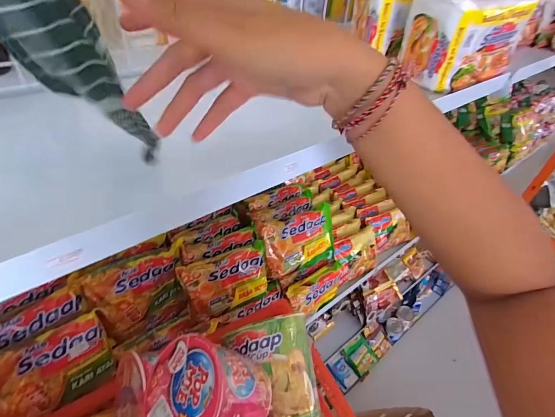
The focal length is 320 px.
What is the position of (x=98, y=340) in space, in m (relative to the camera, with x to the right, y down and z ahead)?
(-0.234, 0.173, 0.435)

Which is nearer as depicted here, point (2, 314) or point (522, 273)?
point (522, 273)

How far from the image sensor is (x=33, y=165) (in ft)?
1.831

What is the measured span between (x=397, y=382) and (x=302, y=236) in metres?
1.236

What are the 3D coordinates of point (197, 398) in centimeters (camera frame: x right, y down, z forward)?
(-6.6, 15.7, 27.5)

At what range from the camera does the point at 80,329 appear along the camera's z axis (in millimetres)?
445

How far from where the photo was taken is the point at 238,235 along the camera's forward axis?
0.535 m

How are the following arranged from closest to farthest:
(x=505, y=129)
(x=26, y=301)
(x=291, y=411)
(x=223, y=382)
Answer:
1. (x=223, y=382)
2. (x=291, y=411)
3. (x=26, y=301)
4. (x=505, y=129)

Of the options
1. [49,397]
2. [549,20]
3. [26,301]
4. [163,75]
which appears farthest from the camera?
[549,20]

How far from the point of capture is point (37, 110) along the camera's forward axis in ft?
1.777

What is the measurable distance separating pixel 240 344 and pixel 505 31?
0.560 m

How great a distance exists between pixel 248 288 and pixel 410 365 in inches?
47.96

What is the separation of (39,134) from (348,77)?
0.581 meters

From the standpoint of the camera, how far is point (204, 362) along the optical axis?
28.5cm

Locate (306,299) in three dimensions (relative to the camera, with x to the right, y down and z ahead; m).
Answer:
(0.051, 0.160, 0.571)

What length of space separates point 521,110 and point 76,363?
1.265 metres

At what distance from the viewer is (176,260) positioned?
20.27 inches

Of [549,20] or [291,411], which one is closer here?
[291,411]

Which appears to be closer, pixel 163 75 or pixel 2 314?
pixel 163 75

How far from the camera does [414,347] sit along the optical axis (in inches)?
55.18

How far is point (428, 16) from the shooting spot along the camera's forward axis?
44.2cm

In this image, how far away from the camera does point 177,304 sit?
0.543 m

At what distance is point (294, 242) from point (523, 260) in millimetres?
365
